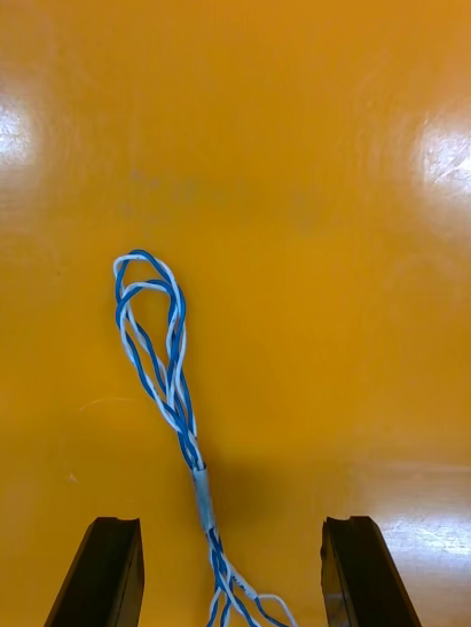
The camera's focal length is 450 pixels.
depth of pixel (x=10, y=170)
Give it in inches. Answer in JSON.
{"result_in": 4.2}

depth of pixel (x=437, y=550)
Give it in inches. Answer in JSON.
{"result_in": 5.4}

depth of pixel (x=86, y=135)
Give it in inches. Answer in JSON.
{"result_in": 4.1}

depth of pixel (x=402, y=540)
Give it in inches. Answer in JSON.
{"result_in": 5.3}

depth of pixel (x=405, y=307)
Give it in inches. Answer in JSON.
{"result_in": 4.6}

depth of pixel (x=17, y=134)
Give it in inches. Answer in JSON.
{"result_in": 4.1}

